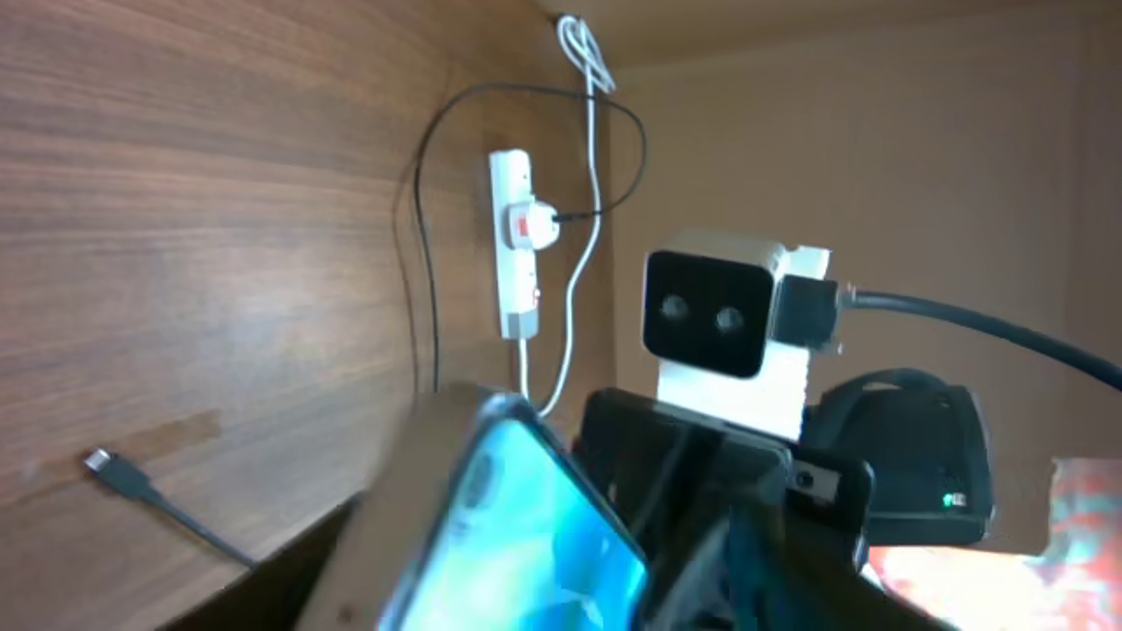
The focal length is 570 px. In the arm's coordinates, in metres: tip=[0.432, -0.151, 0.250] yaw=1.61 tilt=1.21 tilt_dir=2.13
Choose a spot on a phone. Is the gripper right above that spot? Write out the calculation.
Phone: pixel (525, 524)
Spot straight below the gripper: (556, 518)
Offset right in the picture ≈ -0.018 m
Offset up in the picture ≈ 0.006 m
Picture right, in the arm's axes = (cos(yaw), sin(yaw)) = (cos(1.61), sin(1.61)) = (-0.039, 0.999)
Picture up, in the arm's axes = (-sin(yaw), cos(yaw)) = (-0.999, -0.039)
Move = offset right × picture right + offset up × picture up = -0.018 × (-0.039, 0.999) + 0.006 × (-0.999, -0.039) = (-0.005, -0.018) m
Target = tip + move = (0.432, -0.151) + (-0.005, -0.018) = (0.427, -0.169) m
Length of the move = √((-0.005)² + (-0.018)²) = 0.019 m
Lined up (within 0.02 m)? 0.019 < 0.02, so yes
